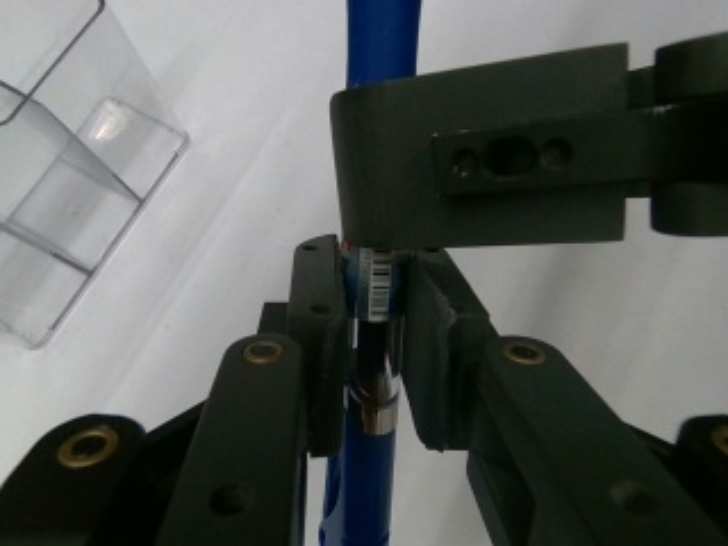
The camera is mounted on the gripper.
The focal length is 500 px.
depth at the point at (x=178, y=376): 21.1 centimeters
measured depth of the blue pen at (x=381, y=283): 9.8 centimeters
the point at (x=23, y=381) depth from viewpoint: 21.1 centimeters
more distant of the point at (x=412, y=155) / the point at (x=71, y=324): The point at (x=71, y=324)
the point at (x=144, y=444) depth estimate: 6.1 centimeters
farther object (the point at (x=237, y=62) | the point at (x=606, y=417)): The point at (x=237, y=62)
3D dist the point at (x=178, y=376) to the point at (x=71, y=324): 5.8 centimeters
